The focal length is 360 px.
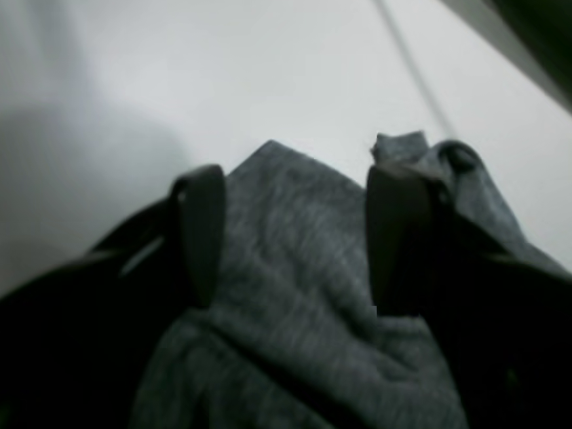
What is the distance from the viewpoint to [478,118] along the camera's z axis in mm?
338

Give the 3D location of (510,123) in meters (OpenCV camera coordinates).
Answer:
(0.230, -0.093, 0.354)

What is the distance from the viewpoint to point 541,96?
0.396 m

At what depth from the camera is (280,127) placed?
0.253 m

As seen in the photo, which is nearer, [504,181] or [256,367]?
[256,367]

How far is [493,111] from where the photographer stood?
0.351m

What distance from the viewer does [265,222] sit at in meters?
0.218

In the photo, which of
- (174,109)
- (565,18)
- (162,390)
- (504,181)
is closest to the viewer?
(162,390)

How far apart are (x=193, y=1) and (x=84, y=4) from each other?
75mm

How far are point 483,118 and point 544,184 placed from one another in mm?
88

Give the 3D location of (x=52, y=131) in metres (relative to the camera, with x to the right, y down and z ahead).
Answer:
(-0.128, -0.046, 0.200)

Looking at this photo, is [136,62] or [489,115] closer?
[136,62]

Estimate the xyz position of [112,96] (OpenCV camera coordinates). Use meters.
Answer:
(-0.105, -0.072, 0.219)

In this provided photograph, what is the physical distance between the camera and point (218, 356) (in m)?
0.184

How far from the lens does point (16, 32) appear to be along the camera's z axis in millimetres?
214

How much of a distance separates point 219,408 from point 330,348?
0.214ft

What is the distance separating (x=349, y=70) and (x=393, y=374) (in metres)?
0.236

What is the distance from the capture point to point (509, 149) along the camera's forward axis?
0.336m

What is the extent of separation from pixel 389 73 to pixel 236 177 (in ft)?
0.615

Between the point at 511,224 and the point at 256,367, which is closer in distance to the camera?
the point at 256,367

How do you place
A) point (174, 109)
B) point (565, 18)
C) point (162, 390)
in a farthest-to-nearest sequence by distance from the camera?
point (565, 18) → point (174, 109) → point (162, 390)

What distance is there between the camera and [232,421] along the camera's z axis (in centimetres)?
17.5

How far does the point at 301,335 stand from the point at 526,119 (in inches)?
13.58
